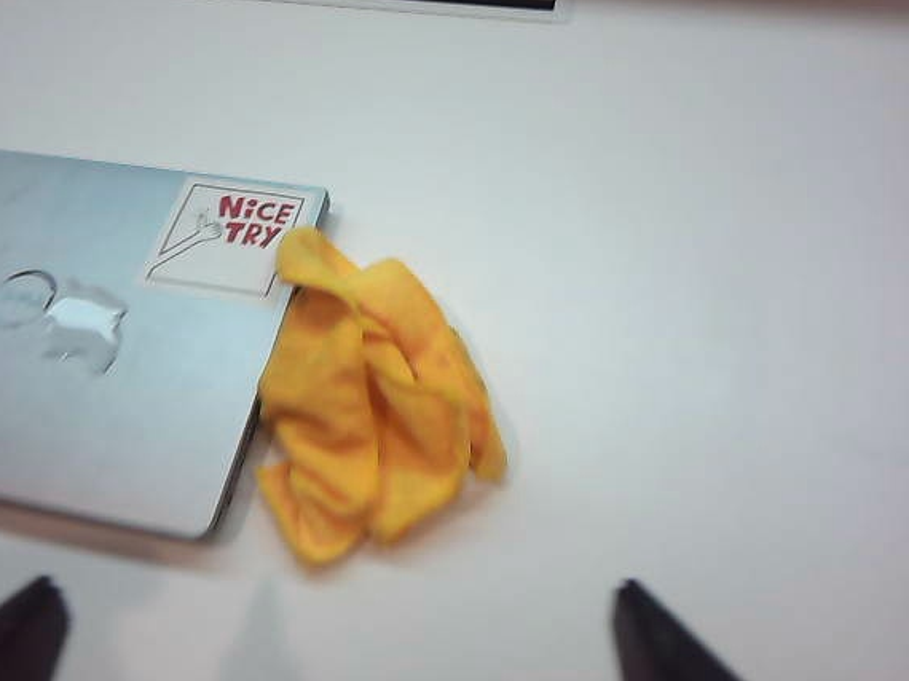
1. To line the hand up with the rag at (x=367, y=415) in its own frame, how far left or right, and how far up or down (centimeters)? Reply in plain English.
To center the rag at (x=367, y=415) on the tool axis, the gripper moves 1.6 cm left and 14.6 cm down.
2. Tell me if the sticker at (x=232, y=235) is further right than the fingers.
No.
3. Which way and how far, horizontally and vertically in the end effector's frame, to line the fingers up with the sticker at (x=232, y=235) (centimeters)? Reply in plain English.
The in-plane displacement from the gripper axis to the sticker at (x=232, y=235) amounts to 10.8 cm left and 10.7 cm down.
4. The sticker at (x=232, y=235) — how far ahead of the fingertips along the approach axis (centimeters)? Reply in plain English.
Moving straight along its axis, the tool tip reaches the level of the sticker at (x=232, y=235) after 34.8 cm.
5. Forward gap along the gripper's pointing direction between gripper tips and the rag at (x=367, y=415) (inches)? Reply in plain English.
The rag at (x=367, y=415) lies ahead of the gripper tips, along the gripper axis, by 8.7 in.
